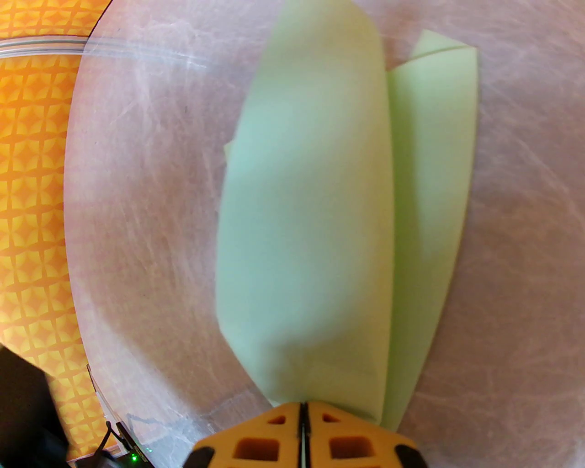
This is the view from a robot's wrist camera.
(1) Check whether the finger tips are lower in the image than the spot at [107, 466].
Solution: No.
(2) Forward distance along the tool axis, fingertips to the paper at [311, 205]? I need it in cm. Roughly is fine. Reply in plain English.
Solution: To be level with the paper at [311, 205], the gripper must still advance 2 centimeters.
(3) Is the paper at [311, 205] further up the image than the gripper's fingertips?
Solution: Yes.
